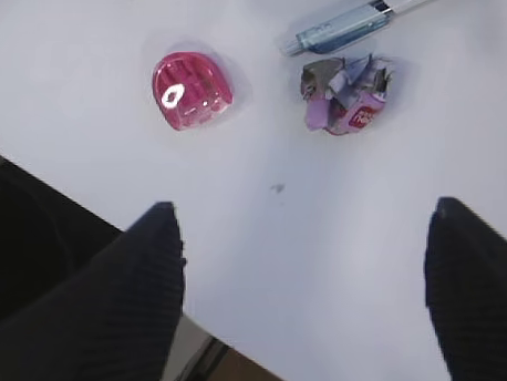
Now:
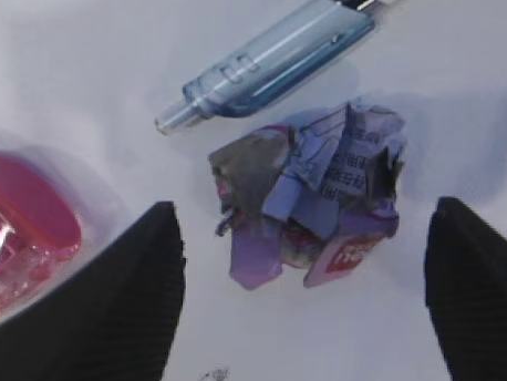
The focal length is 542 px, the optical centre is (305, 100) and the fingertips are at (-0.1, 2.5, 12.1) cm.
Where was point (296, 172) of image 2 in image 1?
[344, 74]
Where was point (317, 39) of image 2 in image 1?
[362, 22]
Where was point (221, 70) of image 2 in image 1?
[316, 29]
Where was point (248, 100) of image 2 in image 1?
[325, 46]
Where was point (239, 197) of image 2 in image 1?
[318, 80]
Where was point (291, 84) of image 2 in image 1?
[347, 42]
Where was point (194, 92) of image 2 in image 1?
[301, 37]
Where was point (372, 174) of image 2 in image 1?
[377, 78]
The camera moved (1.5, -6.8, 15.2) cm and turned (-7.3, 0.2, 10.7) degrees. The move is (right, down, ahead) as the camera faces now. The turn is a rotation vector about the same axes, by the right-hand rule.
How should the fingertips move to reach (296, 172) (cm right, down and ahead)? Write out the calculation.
Match in image 1: (344, 74)
Lens distortion: small
With the camera's turn undone = (344, 74) rotated by (7.3, -0.2, -10.7) degrees = (331, -2)
Disparity in y = -2 - 172 = -174 px
Pixels from centre = -2 - 100 = -102 px
Depth = (focal length * move down - pixels from centre * move ahead) / disparity = (542 * (-6.8) - (-102) * 15.2) / (-174) = (-3685.6 - (-1550.4)) / (-174) = -2135.2 / (-174) = 12.3 cm
Right of the camera = (x - centre x) * depth / focal length = (296 - 305) * 12.3 / 542 = -0.2 cm
Down from the camera = (y - centre y) * depth / focal length = (172 - 100) * 12.3 / 542 = 1.6 cm
From the fingertips = (right, down, depth) - fingertips = (-0.2, 1.6, 12.3) - (-0.1, 2.5, 12.1) = (-0.1, -0.9, 0.2) cm
Would the fingertips close on that exact spot? maybe
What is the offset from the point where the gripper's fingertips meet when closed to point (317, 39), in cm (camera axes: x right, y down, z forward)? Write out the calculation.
Match in image 1: (362, 22)
Lens distortion: small
With the camera's turn undone = (362, 22) rotated by (7.3, -0.2, -10.7) degrees = (339, -59)
Disparity in y = -59 - 39 = -98 px
Pixels from centre = -59 - 100 = -159 px
Depth = (focal length * move down - pixels from centre * move ahead) / disparity = (542 * (-6.8) - (-159) * 15.2) / (-98) = (-3685.6 - (-2416.8)) / (-98) = -1268.8 / (-98) = 12.9 cm
Right of the camera = (x - centre x) * depth / focal length = (317 - 305) * 12.9 / 542 = 0.3 cm
Down from the camera = (y - centre y) * depth / focal length = (39 - 100) * 12.9 / 542 = -1.5 cm
From the fingertips = (right, down, depth) - fingertips = (0.3, -1.5, 12.9) - (-0.1, 2.5, 12.1) = (0.4, -4.0, 0.8) cm
Would the fingertips close on that exact spot? no
